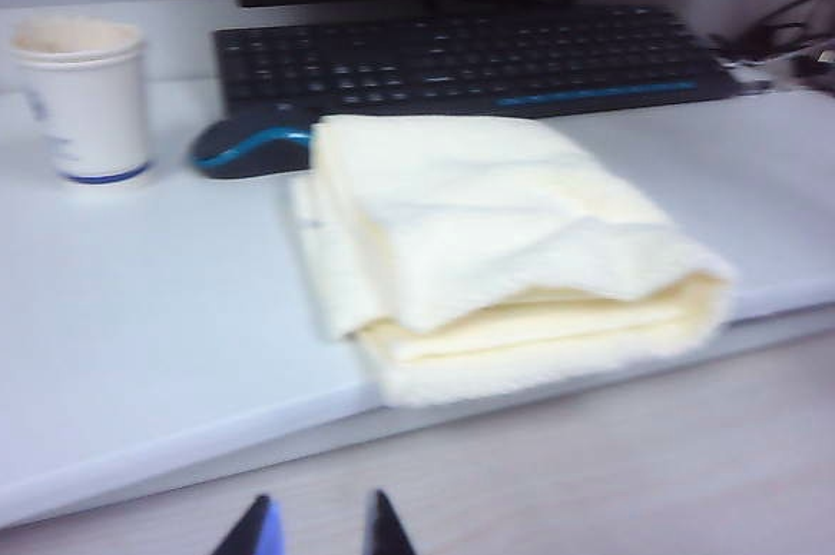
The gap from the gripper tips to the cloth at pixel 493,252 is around 22.0 centimetres.
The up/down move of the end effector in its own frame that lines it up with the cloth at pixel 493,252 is 7.0 centimetres down.
